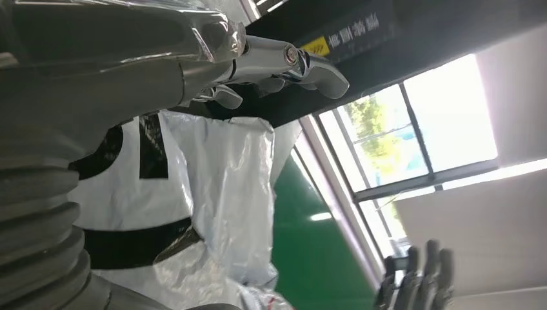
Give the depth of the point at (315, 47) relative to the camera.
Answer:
32.7cm
